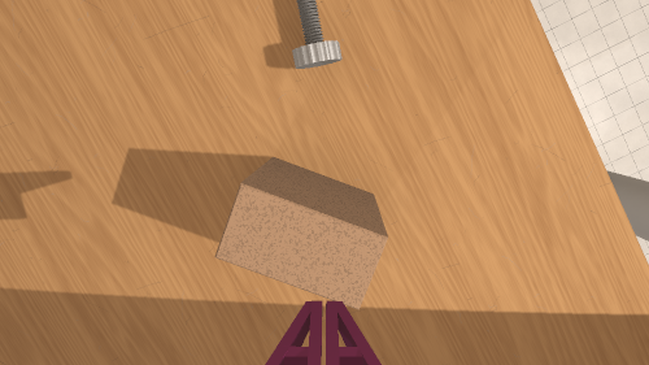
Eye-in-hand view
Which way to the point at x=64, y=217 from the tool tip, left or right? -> left
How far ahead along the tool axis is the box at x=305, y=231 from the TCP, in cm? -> 7.2 cm
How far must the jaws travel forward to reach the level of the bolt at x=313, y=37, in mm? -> 157 mm
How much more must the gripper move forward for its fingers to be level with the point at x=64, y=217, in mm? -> 162 mm
